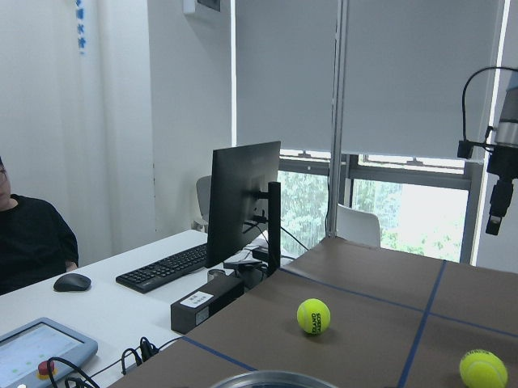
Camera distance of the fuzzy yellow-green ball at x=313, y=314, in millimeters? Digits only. 753
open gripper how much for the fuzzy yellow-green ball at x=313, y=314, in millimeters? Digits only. 65
